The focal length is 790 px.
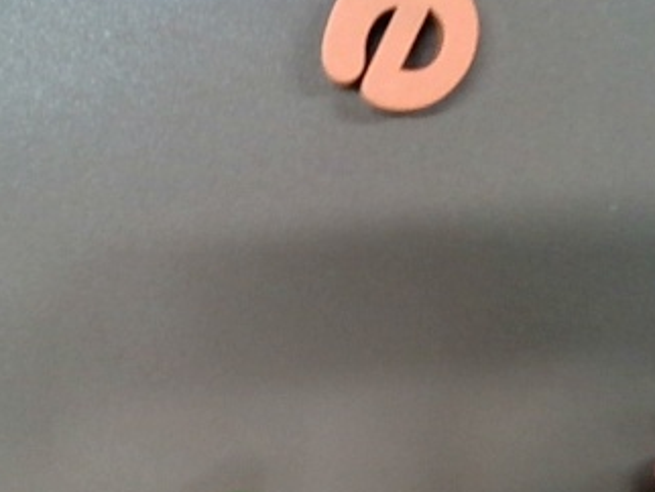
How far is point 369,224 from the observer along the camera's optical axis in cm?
15.1

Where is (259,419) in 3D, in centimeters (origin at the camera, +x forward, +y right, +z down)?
(15.5, -1.4, 3.5)

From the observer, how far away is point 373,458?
0.513 ft

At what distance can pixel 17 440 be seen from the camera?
0.155m

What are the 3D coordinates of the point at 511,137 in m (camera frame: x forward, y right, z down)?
(0.149, 0.033, -0.020)

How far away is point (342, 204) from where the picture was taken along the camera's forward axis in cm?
15.0

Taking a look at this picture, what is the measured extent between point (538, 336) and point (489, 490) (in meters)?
0.033

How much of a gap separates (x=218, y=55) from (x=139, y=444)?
78 mm

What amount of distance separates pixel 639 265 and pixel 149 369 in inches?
3.77

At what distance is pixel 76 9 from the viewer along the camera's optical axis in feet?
0.476

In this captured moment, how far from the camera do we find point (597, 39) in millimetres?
147

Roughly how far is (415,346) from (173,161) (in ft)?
0.191

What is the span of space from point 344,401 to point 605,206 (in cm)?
6.1

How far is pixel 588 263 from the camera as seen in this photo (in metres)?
0.152

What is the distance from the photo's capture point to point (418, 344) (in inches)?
6.05

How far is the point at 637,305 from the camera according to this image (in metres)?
0.153

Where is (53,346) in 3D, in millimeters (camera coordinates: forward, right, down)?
(153, -55, 20)

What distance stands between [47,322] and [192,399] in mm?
33
